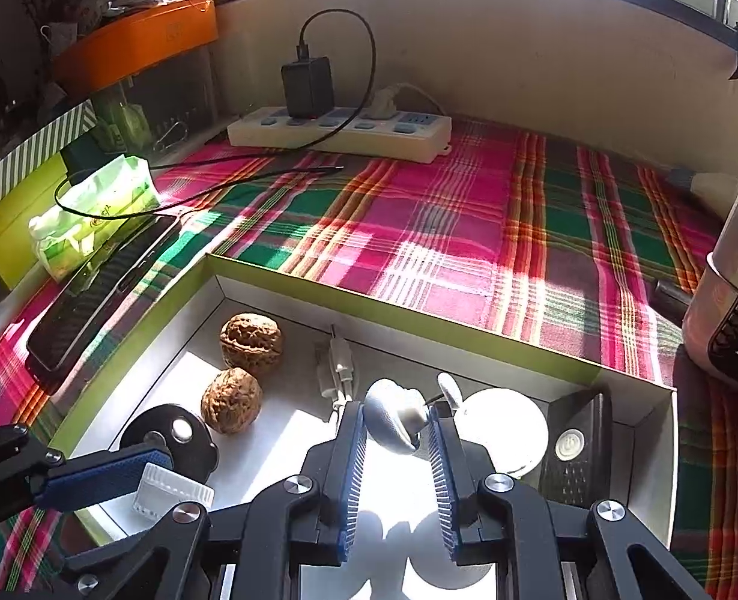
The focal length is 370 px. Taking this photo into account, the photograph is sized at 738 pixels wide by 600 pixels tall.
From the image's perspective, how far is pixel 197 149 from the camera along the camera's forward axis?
0.419 m

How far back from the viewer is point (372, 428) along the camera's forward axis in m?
0.110

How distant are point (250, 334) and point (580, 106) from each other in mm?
412

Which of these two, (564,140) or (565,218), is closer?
(565,218)

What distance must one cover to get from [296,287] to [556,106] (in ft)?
1.215

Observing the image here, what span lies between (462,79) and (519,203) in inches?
8.38

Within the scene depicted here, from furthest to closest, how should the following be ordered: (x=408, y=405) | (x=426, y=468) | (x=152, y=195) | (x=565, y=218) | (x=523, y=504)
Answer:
(x=152, y=195), (x=565, y=218), (x=426, y=468), (x=408, y=405), (x=523, y=504)

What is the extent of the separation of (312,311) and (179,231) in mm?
174

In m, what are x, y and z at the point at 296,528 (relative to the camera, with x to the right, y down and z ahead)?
(-0.016, 0.048, 0.066)

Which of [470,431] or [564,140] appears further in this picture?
[564,140]

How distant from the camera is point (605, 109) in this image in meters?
0.313

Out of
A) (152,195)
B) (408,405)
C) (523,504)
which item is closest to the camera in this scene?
(523,504)

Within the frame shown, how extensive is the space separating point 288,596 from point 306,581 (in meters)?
0.081

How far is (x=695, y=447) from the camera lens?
0.390 feet

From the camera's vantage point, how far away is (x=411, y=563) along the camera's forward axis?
110mm

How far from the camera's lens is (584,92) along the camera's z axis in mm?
313

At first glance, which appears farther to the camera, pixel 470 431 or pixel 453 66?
pixel 453 66

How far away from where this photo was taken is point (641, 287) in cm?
19.7

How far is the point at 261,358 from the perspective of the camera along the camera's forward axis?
0.161 metres

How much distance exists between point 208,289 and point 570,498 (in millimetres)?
204

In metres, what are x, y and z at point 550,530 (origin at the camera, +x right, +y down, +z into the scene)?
(0.036, 0.046, 0.057)

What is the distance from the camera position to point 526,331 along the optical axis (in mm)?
180

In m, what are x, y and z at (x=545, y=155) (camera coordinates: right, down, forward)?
(0.179, -0.152, 0.330)
